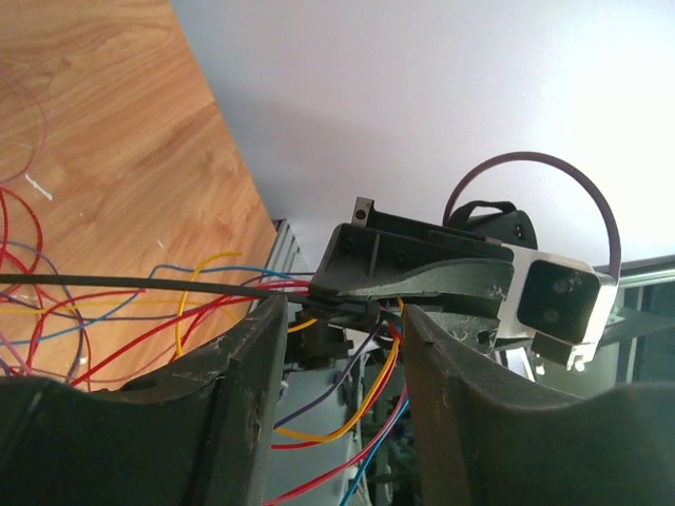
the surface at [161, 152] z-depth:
495 millimeters
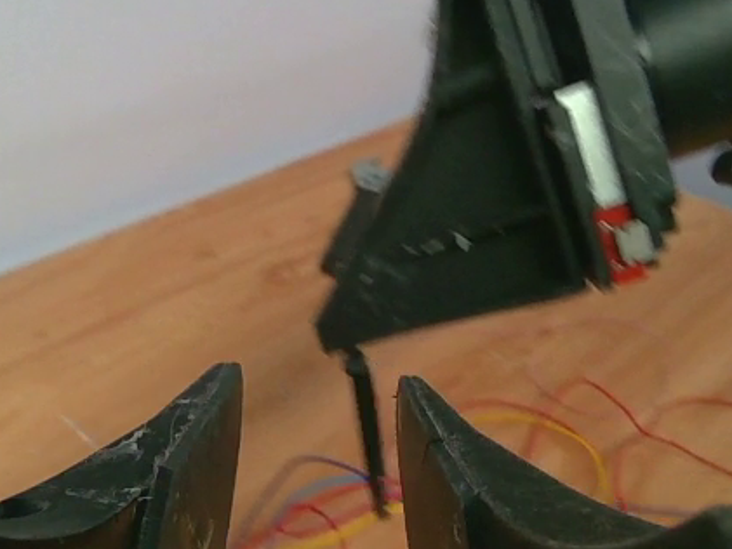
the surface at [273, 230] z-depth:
605 millimeters
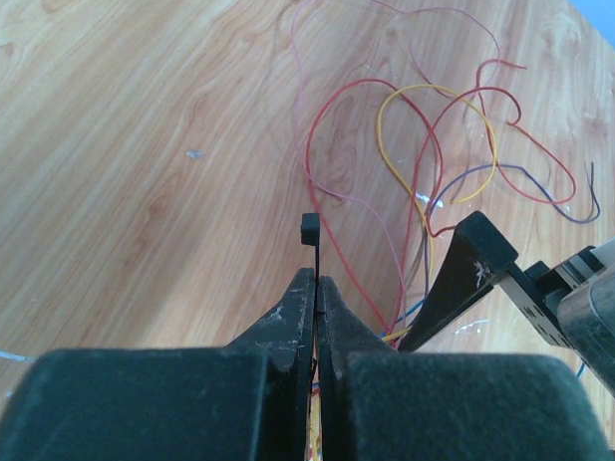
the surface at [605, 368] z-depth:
126 millimeters
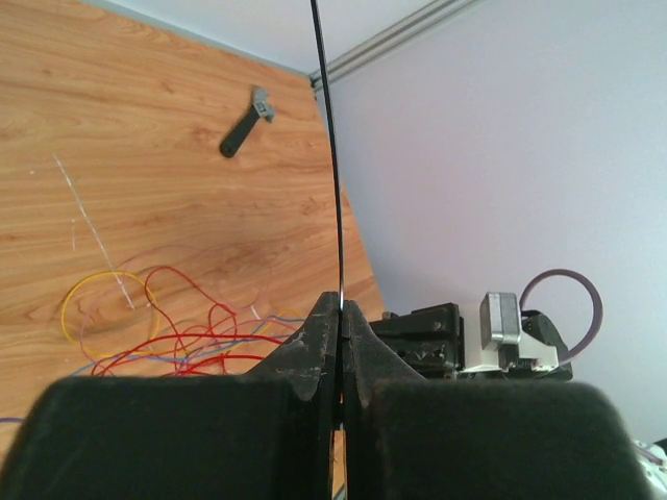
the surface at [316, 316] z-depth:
120 millimeters
